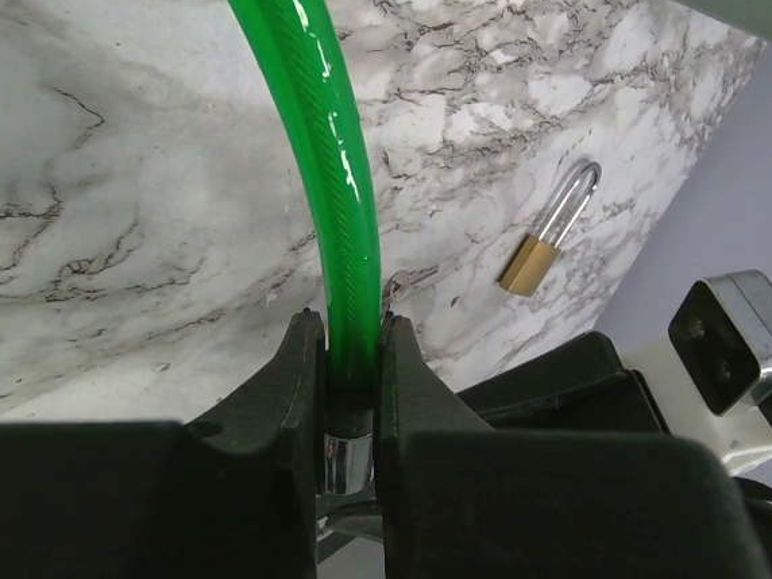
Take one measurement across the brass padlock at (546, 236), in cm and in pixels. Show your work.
True span ~ 11.2 cm
Edge pixels: (514, 291), (591, 162)
Span in pixels = sqrt((591 - 514)**2 + (291 - 162)**2) = 150 px
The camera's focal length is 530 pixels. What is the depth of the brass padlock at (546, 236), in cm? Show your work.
Depth = focal length * true span / span in pixels = 530 * 11.2 / 150 = 39.6 cm
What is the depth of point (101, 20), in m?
0.129
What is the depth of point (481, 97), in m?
0.258
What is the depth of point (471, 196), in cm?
30.6
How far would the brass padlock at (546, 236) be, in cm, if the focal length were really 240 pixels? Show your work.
Depth = focal length * true span / span in pixels = 240 * 11.2 / 150 = 17.9 cm
